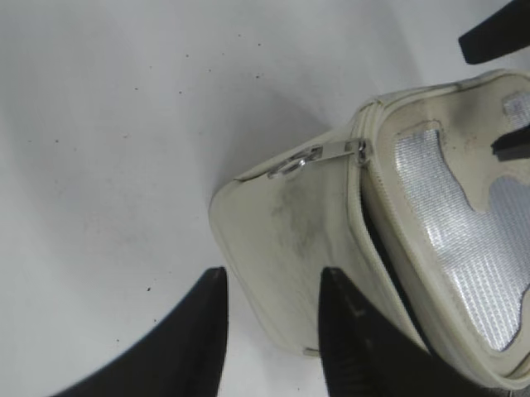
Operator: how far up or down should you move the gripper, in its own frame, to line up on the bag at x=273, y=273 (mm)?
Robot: down: 54 mm
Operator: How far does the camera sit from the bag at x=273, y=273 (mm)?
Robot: 232 mm
